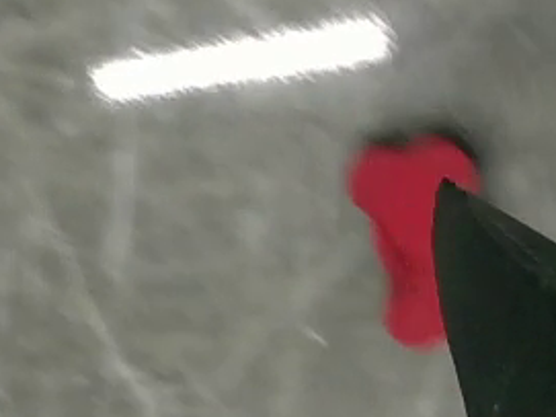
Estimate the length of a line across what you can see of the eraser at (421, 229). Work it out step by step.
Physical size: about 7.0 cm
Edges: (408, 135), (439, 345)
Apparent size = sqrt((439 - 408)^2 + (345 - 135)^2) = 212 px
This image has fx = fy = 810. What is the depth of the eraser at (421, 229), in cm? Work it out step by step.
Depth = focal length * physical size / apparent size = 810 * 7.0 / 212 = 26.7 cm
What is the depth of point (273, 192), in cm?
28.7
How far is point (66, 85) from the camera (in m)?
0.299
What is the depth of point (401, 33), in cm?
25.0
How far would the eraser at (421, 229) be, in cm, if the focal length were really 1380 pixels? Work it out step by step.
Depth = focal length * physical size / apparent size = 1380 * 7.0 / 212 = 45.6 cm
